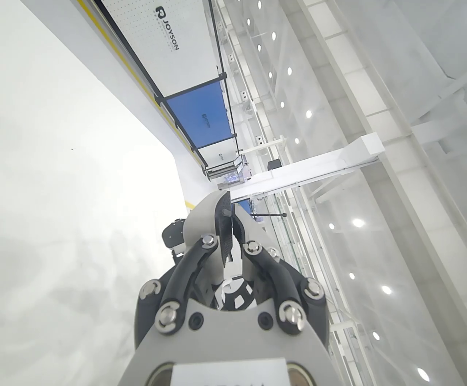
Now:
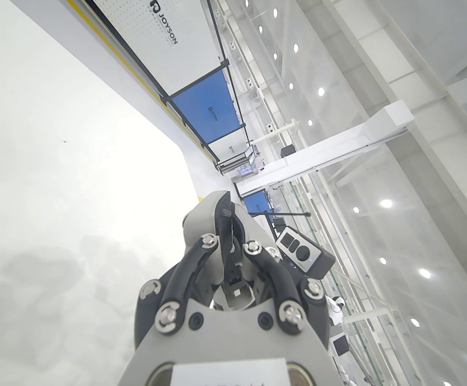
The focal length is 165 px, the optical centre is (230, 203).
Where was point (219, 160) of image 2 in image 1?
[208, 165]
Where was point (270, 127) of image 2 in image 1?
[259, 139]
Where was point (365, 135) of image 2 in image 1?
[343, 159]
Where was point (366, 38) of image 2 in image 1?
[350, 74]
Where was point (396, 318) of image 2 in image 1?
[359, 331]
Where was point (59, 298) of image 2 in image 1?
[60, 295]
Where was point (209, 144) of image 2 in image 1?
[199, 149]
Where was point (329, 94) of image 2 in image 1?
[315, 118]
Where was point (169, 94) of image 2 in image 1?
[164, 95]
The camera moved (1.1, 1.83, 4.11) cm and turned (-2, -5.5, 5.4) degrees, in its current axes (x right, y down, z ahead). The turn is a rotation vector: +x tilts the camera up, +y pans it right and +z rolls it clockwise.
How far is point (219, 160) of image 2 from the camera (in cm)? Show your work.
Match in image 1: (208, 165)
Lens distortion: small
Without the rotation = (208, 165) rotated by (2, 5.5, -5.4) degrees = (220, 161)
Shift in x = 220 − 219 = 1 px, too small to triangulate
Depth by eye ≈ 424.9 cm
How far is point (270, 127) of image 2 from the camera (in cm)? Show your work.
Match in image 1: (259, 139)
Lens distortion: small
Without the rotation = (259, 139) rotated by (2, 5.5, -5.4) degrees = (269, 128)
Shift in x = 269 − 270 = -1 px, too small to triangulate
Depth by eye ≈ 502.8 cm
